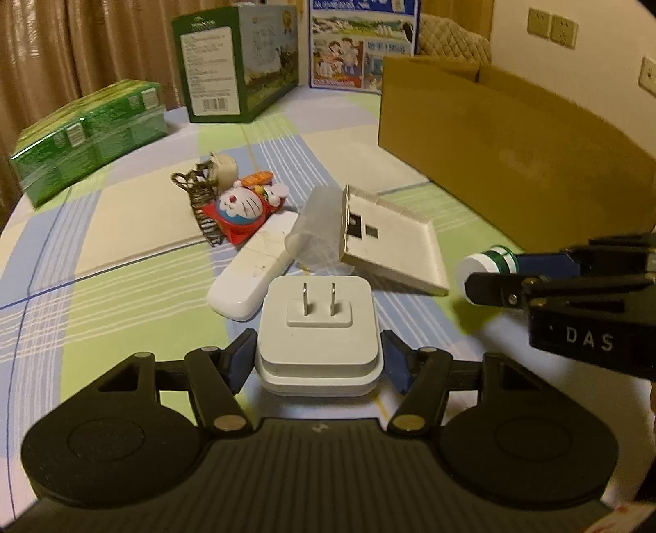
Prompt: Suppose the picture is reflected across a vertical line. Would the white two-pin plug adapter located at (x=320, y=332) then sit to the left or right of the green-and-white spool located at (x=497, y=260)?
Response: Right

Prompt: If I'm facing the camera, should I look to my left or right of the green-and-white spool located at (x=497, y=260) to find the white two-pin plug adapter located at (x=320, y=332)?
Response: Right

